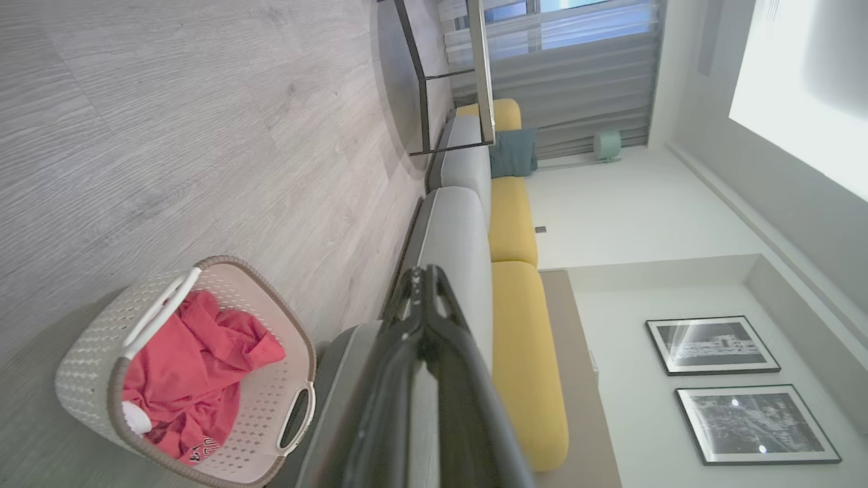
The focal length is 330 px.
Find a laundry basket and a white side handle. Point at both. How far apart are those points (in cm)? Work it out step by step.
Laundry basket: pixel (242, 465), depth: about 44.6 cm
White side handle: pixel (154, 317), depth: about 31.9 cm
Offset across the image: about 24.0 cm
Depth offset = 44.6 - 31.9 = 12.7 cm
Total distance = sqrt(offset across the image^2 + depth offset^2) = sqrt(24.0^2 + 12.7^2) = 27.2 cm
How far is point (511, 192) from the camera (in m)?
2.932
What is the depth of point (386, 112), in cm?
150.1
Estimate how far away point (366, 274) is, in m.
1.147
